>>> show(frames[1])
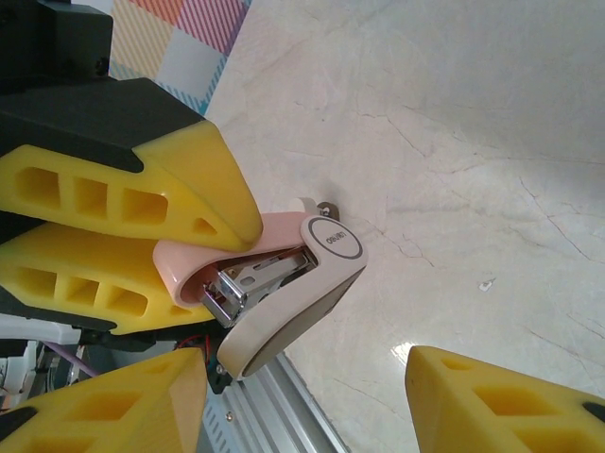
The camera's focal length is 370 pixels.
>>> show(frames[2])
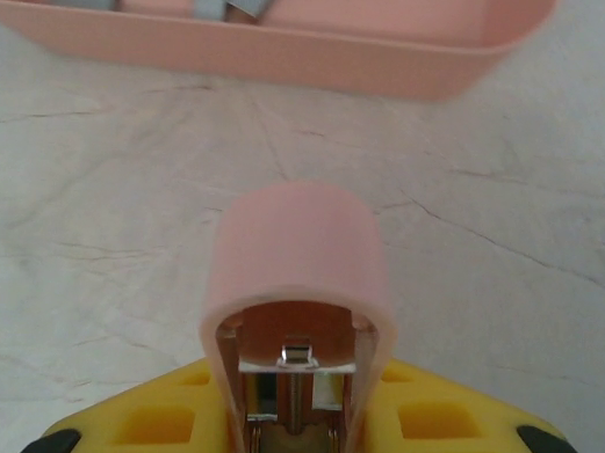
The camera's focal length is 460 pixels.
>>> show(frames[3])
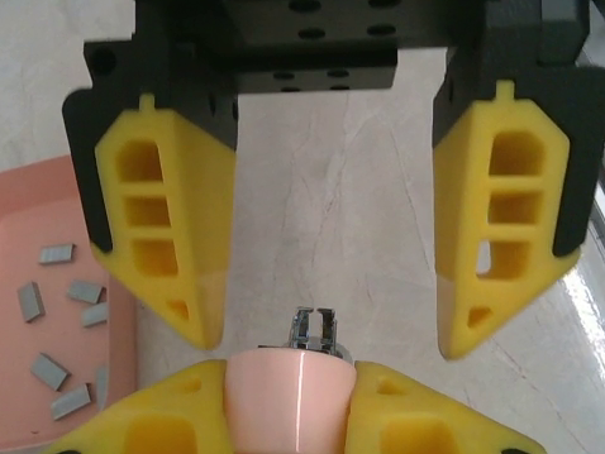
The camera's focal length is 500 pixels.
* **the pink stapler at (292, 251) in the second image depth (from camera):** 47mm
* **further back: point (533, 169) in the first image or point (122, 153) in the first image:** point (533, 169) in the first image
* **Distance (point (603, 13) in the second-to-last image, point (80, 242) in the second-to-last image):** 197mm
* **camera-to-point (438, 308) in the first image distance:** 251mm
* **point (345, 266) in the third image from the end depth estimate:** 114mm
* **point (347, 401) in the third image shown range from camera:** 77mm
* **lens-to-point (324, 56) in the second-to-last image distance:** 129mm
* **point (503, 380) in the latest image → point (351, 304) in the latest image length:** 91mm
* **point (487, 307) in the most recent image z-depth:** 113mm
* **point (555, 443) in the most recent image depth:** 256mm
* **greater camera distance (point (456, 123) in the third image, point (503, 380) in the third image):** point (503, 380) in the third image
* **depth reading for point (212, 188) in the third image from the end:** 95mm
